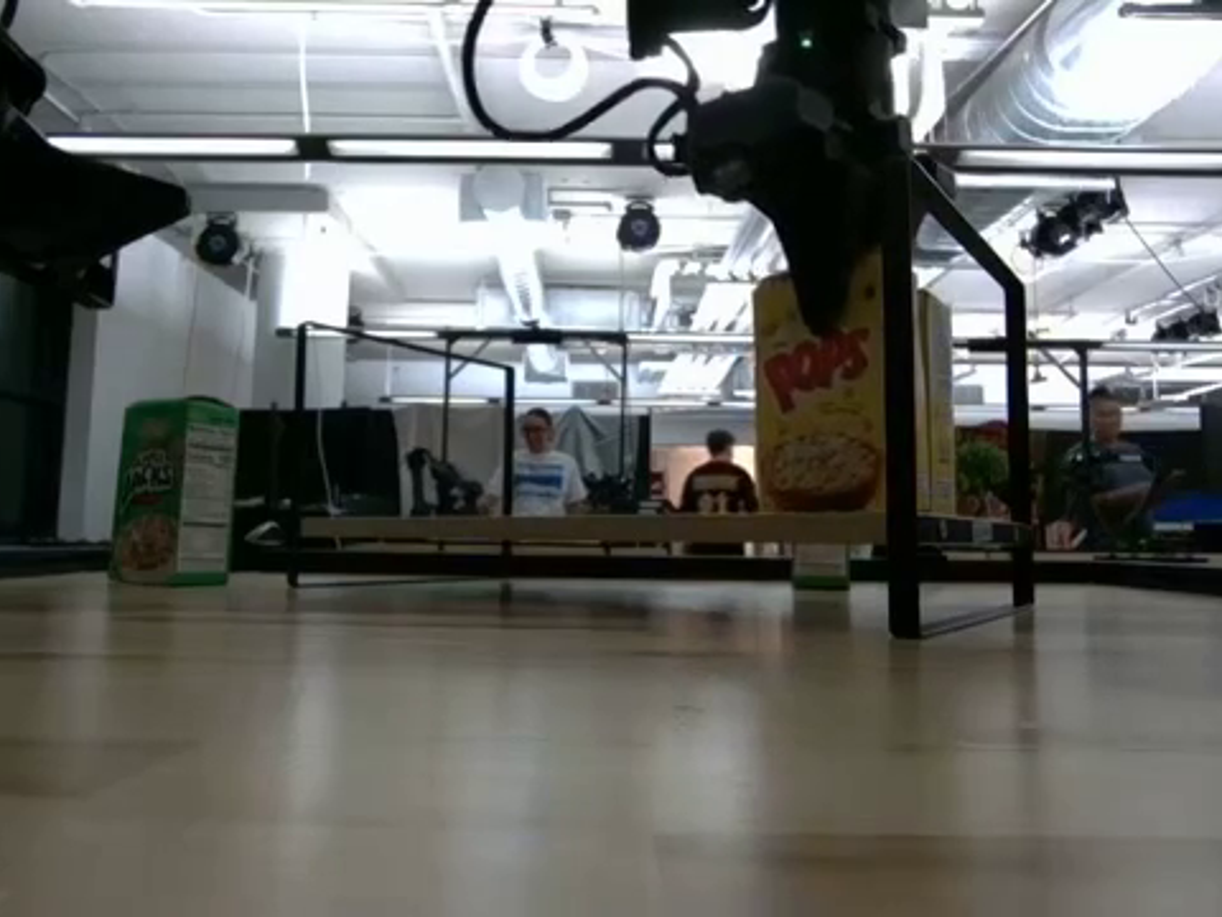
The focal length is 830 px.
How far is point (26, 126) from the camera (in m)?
0.368
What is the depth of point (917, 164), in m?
0.446
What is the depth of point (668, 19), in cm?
41.4
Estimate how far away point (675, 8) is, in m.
0.408
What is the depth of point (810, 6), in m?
0.395
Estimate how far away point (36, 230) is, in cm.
36.9
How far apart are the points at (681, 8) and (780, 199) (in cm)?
10.8
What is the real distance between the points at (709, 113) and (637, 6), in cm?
9.1
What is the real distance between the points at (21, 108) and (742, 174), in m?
0.372
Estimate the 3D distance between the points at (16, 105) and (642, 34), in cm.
31.5
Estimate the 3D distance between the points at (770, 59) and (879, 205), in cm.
9.2
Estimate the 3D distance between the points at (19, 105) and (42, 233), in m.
0.095
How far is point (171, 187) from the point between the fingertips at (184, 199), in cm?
0.8
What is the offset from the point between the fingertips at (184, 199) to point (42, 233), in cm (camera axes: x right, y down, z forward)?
-5.3, 2.2, -2.2
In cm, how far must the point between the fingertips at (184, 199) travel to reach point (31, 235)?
6.6
